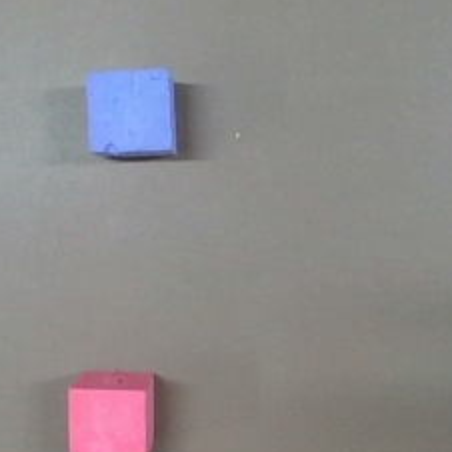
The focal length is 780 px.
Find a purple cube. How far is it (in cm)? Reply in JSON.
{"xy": [127, 103], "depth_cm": 56.5}
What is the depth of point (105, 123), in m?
0.567
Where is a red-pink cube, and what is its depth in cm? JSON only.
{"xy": [109, 403], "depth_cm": 59.3}
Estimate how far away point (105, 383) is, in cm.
61.1
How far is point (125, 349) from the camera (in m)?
0.646
